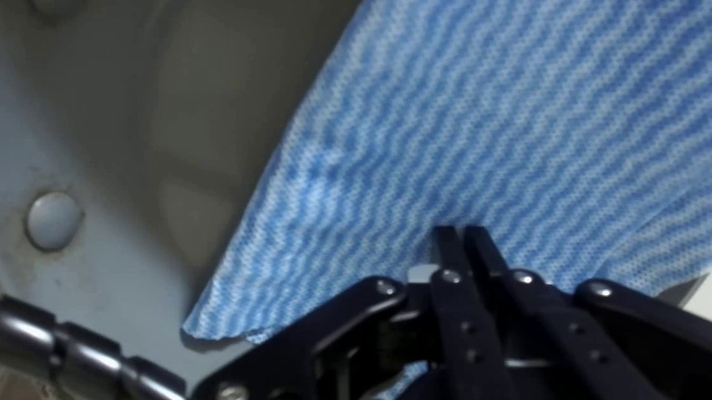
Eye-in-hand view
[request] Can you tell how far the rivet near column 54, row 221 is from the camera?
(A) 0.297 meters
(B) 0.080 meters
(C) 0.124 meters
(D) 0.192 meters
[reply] C
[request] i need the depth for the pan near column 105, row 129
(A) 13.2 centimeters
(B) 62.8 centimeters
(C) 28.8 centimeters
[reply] A
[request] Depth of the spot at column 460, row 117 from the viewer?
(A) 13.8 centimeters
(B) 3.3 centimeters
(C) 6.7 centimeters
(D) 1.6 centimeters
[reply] A
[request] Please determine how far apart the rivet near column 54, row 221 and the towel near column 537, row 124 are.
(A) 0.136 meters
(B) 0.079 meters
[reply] A
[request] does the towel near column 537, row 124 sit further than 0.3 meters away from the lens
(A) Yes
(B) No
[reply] B
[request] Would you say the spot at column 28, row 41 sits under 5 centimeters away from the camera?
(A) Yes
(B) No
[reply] B
